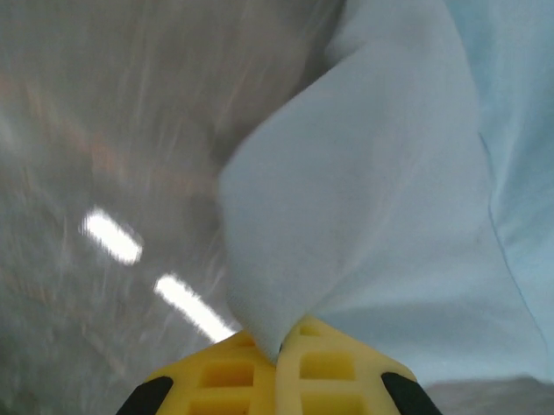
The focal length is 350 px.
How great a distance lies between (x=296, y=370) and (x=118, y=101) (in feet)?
0.43

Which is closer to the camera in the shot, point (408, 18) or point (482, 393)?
point (408, 18)

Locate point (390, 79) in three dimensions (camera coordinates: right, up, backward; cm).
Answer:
(5.0, 5.7, -15.2)

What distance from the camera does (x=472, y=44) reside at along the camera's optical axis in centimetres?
15.4

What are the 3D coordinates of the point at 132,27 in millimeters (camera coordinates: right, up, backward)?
(-60, 75, -142)

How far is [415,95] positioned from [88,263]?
166 millimetres

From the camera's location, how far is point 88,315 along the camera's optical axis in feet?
0.53

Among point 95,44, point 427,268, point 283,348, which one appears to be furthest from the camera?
point 427,268

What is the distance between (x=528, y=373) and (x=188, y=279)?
0.617 ft

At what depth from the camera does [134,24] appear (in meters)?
0.14

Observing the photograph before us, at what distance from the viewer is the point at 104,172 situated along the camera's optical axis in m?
0.15

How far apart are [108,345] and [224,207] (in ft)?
0.29

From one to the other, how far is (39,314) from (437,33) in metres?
0.22

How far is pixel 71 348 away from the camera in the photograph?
0.530 feet

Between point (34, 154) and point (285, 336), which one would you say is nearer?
point (285, 336)

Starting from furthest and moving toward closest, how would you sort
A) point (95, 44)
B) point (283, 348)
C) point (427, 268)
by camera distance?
point (427, 268) > point (95, 44) > point (283, 348)

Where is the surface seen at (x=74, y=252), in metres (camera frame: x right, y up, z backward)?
(-0.092, -0.021, -0.154)

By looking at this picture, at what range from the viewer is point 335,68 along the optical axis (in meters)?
0.15

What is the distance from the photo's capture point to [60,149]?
147 mm

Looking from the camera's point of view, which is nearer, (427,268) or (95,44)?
(95,44)

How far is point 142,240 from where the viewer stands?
0.514 feet

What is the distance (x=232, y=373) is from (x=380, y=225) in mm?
112

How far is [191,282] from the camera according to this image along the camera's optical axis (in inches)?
6.38
